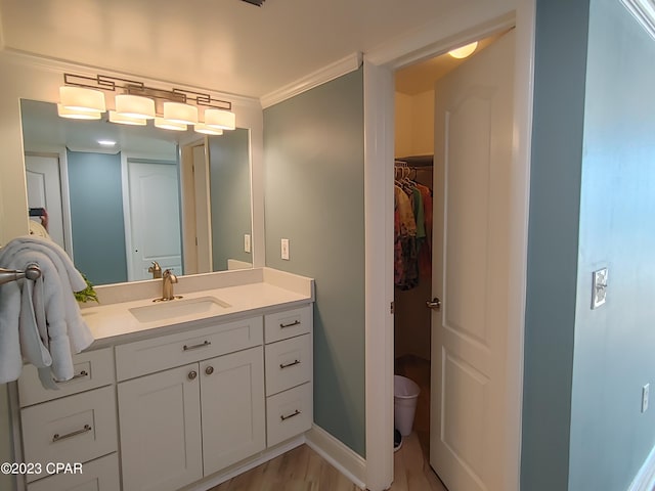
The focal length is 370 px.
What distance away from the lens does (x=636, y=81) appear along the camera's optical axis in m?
1.40

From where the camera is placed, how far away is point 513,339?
124 centimetres

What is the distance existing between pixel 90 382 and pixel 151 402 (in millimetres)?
267

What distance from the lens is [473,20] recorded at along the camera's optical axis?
4.25 ft

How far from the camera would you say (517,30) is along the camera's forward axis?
1169 millimetres

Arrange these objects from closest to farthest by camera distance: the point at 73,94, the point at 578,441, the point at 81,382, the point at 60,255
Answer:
the point at 60,255
the point at 578,441
the point at 81,382
the point at 73,94

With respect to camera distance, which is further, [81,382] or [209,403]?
[209,403]

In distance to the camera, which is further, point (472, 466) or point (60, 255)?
point (472, 466)

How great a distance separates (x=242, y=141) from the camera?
7.89ft

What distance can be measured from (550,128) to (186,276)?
196cm

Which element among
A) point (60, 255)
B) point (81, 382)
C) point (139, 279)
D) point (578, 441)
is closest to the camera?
point (60, 255)

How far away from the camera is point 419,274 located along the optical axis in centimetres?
268

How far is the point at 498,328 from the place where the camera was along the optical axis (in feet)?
4.62

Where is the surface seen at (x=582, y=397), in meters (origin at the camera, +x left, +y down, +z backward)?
(-0.82, 0.49, -1.20)

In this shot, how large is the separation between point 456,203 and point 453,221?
0.28ft

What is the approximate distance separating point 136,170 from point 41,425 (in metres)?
1.30

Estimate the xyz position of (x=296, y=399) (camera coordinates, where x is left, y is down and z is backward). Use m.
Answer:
(0.18, 0.87, -2.10)

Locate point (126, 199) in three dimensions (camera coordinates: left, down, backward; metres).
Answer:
(1.11, -0.25, -2.04)

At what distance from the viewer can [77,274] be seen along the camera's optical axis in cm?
98

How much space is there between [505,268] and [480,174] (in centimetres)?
39

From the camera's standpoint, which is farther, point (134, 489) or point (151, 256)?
point (151, 256)

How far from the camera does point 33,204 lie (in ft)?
5.72

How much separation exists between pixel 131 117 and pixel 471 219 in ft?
5.92
